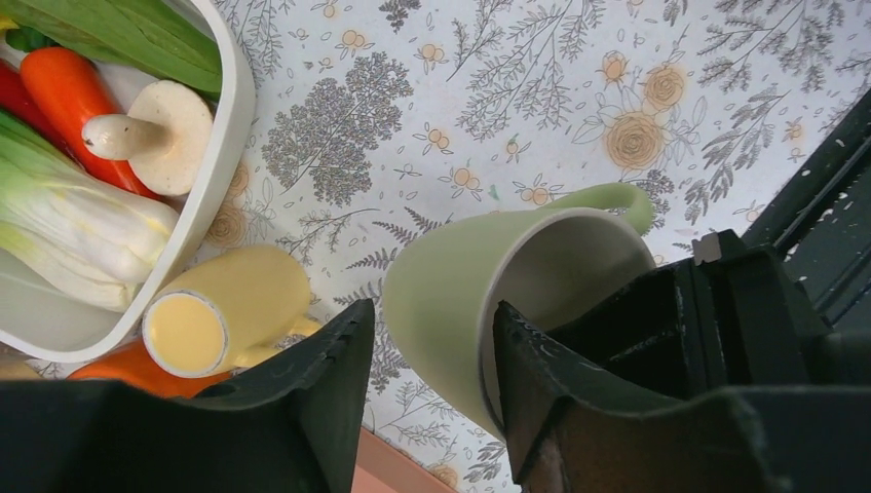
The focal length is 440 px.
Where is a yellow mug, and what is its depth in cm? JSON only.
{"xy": [228, 308], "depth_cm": 26.7}
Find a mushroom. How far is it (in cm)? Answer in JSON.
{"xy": [155, 138], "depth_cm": 29.3}
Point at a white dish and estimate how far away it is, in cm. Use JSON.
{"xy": [62, 331], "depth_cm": 31.1}
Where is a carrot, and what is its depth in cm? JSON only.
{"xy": [62, 79], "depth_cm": 31.0}
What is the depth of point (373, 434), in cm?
38.0
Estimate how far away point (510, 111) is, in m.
0.33
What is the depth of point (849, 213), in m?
0.32
